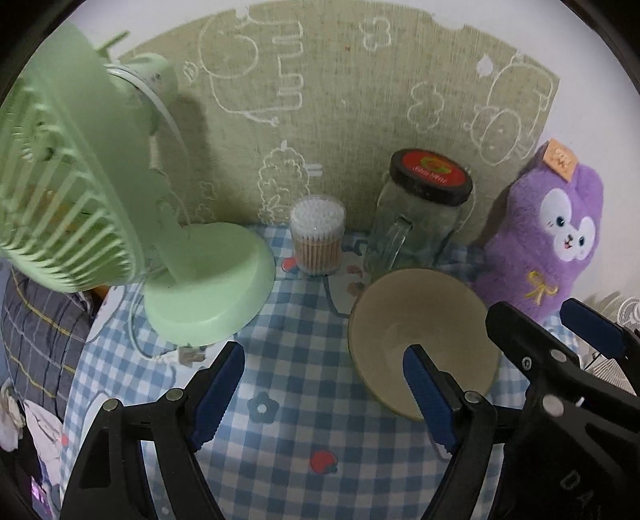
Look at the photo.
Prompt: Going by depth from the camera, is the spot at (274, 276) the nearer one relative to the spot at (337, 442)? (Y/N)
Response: N

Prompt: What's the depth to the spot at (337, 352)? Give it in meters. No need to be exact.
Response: About 0.23 m

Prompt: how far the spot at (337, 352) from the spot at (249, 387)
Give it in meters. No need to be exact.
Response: About 0.09 m

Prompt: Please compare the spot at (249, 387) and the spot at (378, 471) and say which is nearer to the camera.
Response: The spot at (378, 471)

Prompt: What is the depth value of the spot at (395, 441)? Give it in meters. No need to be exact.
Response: About 0.17 m

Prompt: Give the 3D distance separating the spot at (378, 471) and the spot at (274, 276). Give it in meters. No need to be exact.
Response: About 0.23 m

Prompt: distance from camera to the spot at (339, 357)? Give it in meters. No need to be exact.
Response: About 0.22 m

